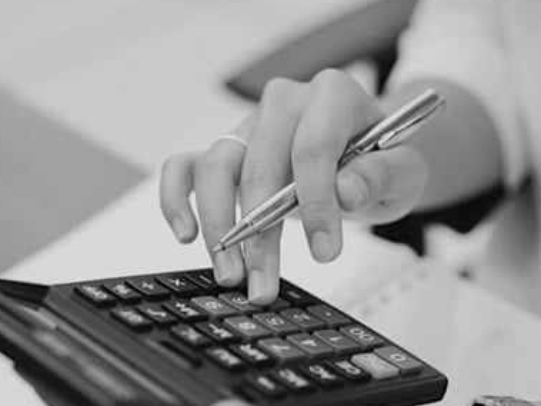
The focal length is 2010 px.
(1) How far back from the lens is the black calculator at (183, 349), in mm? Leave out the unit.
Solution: 649
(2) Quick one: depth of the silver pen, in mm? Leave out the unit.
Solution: 777
